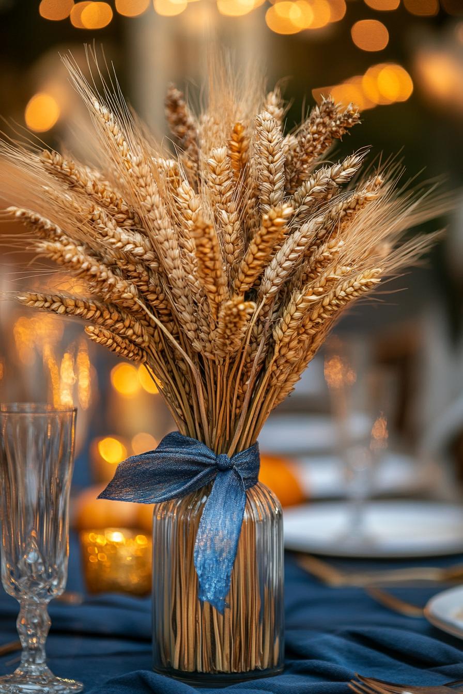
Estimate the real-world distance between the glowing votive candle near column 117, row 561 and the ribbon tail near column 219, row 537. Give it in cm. 32.9 cm.
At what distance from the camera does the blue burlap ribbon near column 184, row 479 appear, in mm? 942 mm.
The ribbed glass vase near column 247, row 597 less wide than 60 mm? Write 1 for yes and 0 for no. 0
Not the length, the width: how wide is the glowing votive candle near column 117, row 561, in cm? 6.9 cm.
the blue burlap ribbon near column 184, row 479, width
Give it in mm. 126 mm.
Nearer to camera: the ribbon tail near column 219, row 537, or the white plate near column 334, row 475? The ribbon tail.
